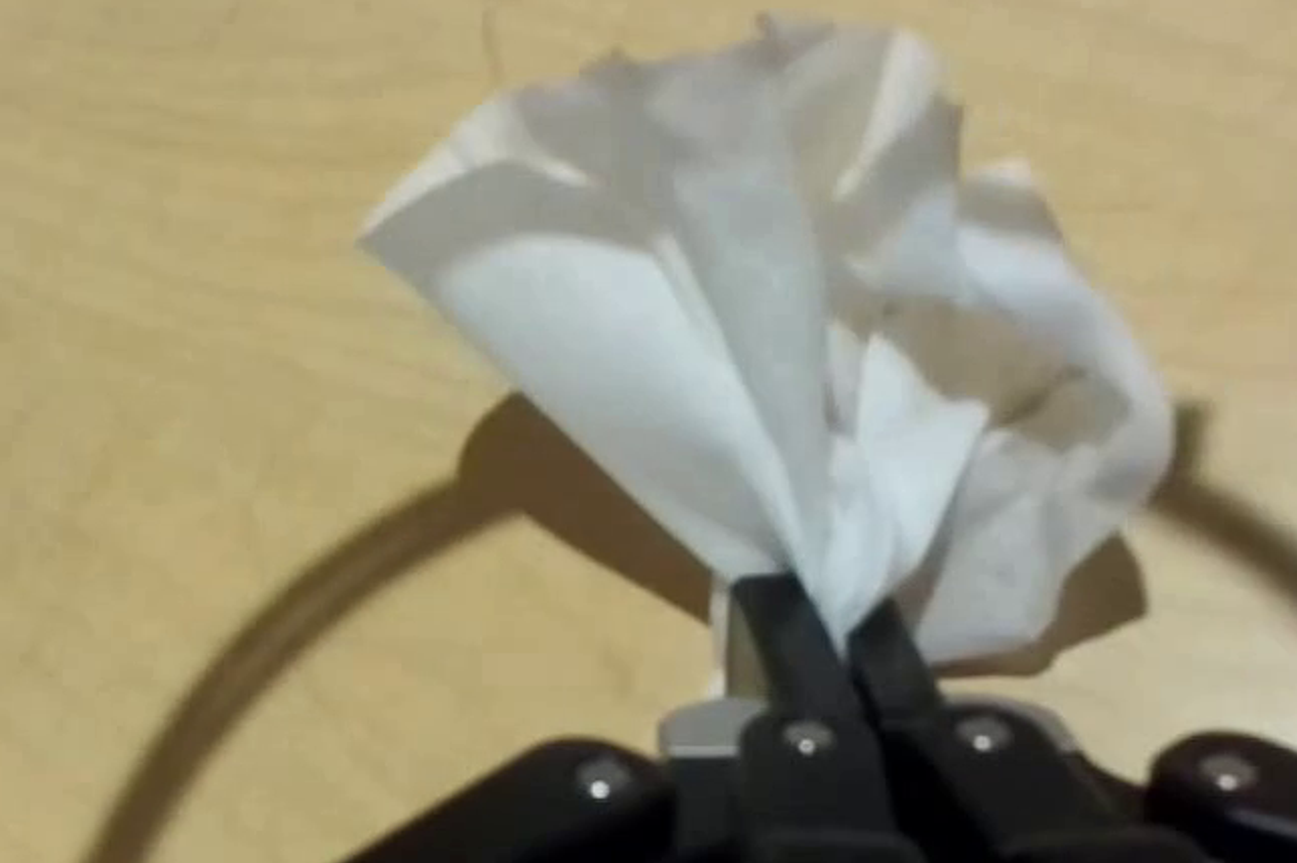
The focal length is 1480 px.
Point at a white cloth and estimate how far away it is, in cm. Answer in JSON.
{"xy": [801, 325], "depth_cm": 15.3}
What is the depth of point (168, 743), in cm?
22.0
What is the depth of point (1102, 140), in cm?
19.2
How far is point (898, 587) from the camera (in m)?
0.16
